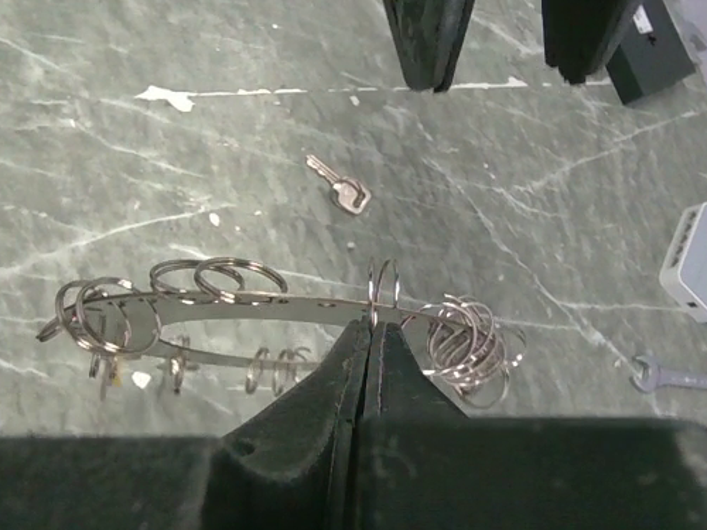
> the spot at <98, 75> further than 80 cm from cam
no
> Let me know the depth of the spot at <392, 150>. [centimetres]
46.3 cm
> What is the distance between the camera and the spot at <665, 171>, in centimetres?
59.5 cm
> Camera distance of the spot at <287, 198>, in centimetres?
42.1 cm
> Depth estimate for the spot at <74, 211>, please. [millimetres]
365 mm
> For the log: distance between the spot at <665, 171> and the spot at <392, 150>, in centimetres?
31.5 cm
